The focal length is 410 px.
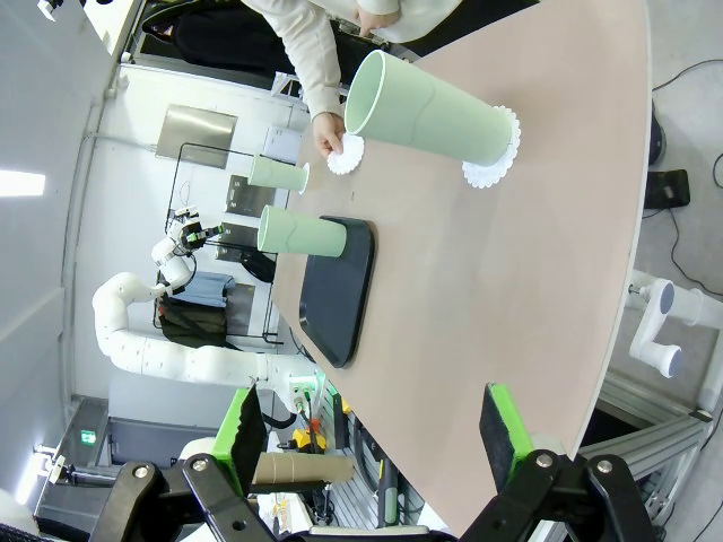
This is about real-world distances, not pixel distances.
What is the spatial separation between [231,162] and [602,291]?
4487 mm

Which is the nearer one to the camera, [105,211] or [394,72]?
[394,72]

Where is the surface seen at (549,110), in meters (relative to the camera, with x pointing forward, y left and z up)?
(0.347, -0.182, 0.170)

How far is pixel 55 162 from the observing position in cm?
281.8

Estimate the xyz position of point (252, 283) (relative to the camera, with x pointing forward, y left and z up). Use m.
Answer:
(4.680, 1.291, 0.005)

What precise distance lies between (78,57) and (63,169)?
108.1cm

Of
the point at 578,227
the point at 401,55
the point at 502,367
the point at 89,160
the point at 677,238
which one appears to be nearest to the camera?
the point at 578,227

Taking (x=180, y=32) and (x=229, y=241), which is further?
(x=229, y=241)

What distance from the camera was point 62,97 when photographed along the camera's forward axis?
255.6 cm

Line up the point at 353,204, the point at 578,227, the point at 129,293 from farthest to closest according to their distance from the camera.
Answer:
the point at 129,293 → the point at 353,204 → the point at 578,227

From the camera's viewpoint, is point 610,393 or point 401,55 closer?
point 610,393

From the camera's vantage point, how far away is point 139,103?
3741 mm

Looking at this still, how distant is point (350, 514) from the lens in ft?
2.978

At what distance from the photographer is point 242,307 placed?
4.683 metres

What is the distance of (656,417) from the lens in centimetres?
87.1

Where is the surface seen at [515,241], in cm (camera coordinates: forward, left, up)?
(38.1, -14.9, 4.2)

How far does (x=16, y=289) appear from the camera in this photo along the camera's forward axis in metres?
2.493

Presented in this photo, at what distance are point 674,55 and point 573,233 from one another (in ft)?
3.922

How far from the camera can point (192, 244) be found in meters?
1.340

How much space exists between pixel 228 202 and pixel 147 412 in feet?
8.689

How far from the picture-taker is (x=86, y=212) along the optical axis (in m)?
3.745

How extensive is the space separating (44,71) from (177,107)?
189.5cm

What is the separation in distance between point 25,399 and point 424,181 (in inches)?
159.47
